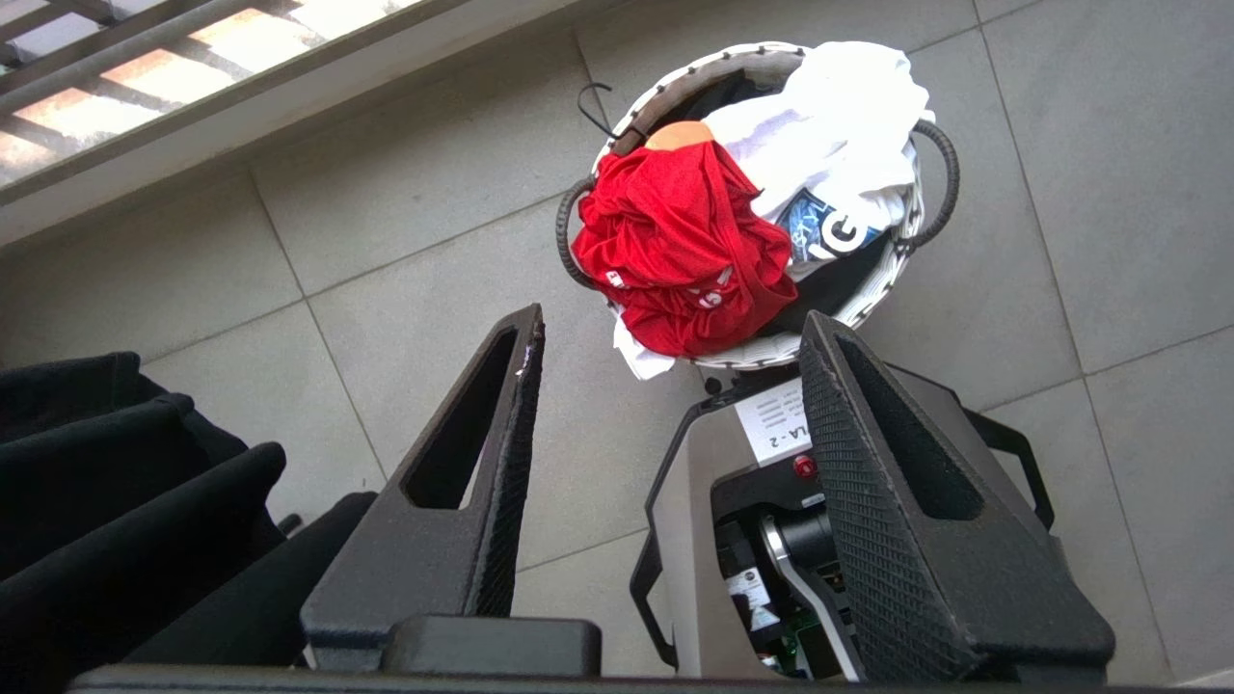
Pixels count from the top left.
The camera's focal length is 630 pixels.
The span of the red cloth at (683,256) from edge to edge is 20.3 cm.
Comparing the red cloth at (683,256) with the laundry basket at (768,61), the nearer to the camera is the red cloth.
